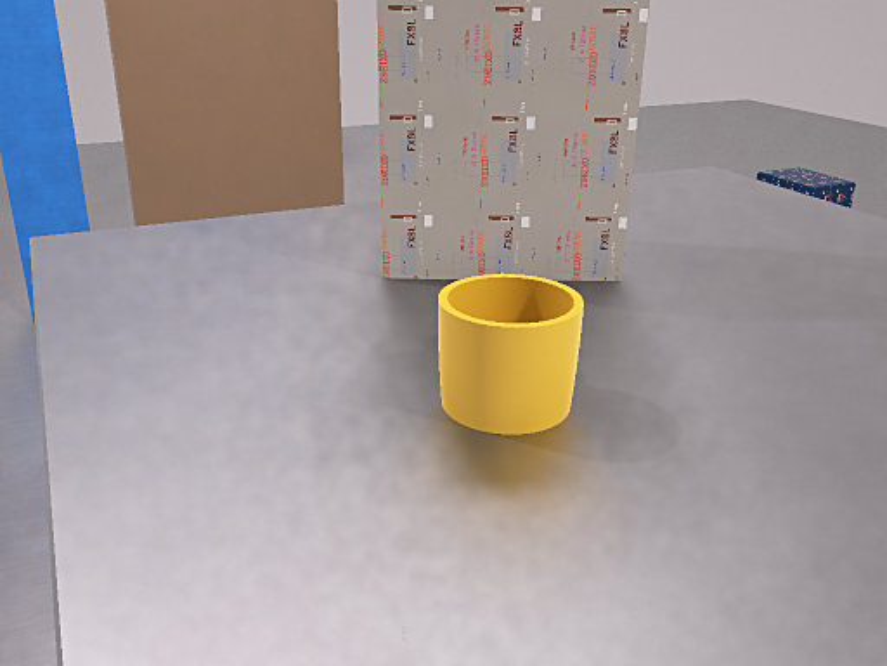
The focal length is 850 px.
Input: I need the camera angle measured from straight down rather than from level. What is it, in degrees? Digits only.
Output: 66
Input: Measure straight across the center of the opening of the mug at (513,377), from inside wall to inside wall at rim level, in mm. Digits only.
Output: 65
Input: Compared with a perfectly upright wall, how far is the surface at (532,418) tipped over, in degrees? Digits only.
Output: 4
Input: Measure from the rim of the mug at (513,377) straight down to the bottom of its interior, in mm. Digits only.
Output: 55
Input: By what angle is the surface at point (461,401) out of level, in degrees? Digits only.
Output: 86
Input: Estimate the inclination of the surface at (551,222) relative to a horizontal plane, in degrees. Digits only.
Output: 90
